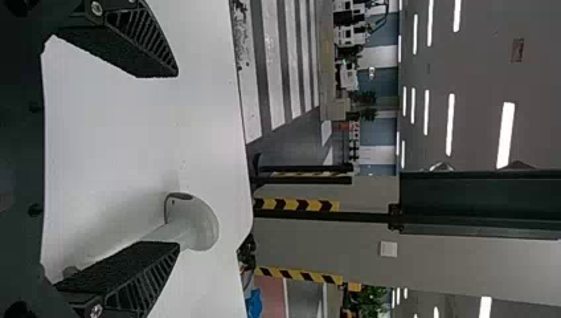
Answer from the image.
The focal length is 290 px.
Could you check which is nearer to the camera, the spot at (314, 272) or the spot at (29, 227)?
Going with the spot at (29, 227).
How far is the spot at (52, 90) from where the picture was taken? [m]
It's roughly 0.24 meters from the lens.
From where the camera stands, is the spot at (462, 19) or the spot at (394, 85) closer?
That's the spot at (462, 19).
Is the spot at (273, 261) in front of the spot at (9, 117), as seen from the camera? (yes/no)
No
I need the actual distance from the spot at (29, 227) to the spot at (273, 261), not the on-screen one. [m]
It comes to 2.57 meters.
